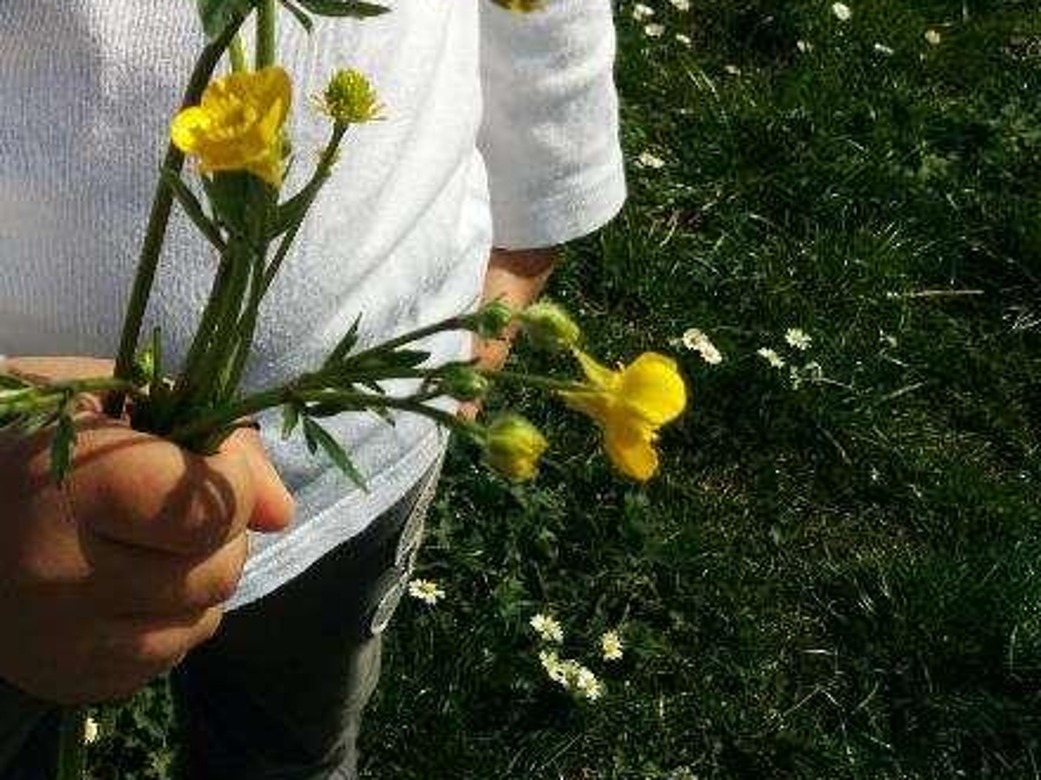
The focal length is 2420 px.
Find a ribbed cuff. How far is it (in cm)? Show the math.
Position in the image: (561, 211)
Endpoints: (493, 237), (625, 185)
Apparent size = sqrt((625 - 493)^2 + (237 - 185)^2) = 142 px
Actual size: about 4.9 cm
Depth = focal length * actual size / apparent size = 2420 * 4.9 / 142 = 83.5 cm
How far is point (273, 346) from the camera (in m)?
0.658
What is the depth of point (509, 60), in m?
0.810
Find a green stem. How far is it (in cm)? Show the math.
Position in the image: (162, 221)
Endpoints: (110, 414), (233, 22)
Apparent size = sqrt((233 - 110)^2 + (414 - 22)^2) = 411 px
Actual size: about 8.6 cm
Depth = focal length * actual size / apparent size = 2420 * 8.6 / 411 = 50.6 cm
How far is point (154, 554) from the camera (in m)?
0.548
